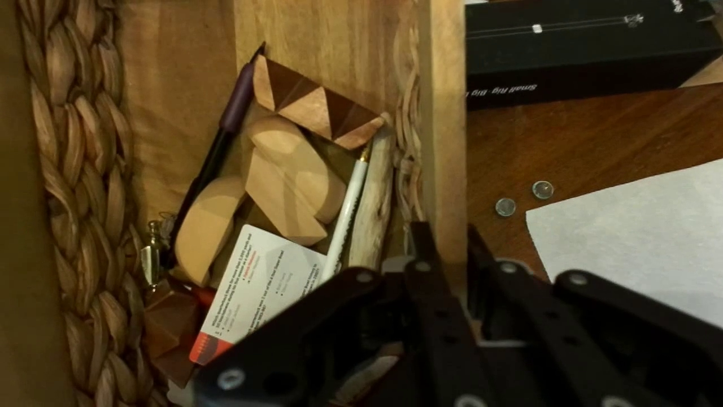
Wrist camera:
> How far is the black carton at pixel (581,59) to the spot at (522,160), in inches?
4.4
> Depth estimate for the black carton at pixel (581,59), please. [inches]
16.1
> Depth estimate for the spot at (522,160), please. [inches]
17.3
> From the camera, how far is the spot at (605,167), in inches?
17.0
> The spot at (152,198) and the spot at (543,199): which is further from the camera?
spot at (543,199)
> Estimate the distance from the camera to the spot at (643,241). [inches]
15.6
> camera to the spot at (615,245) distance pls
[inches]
15.6
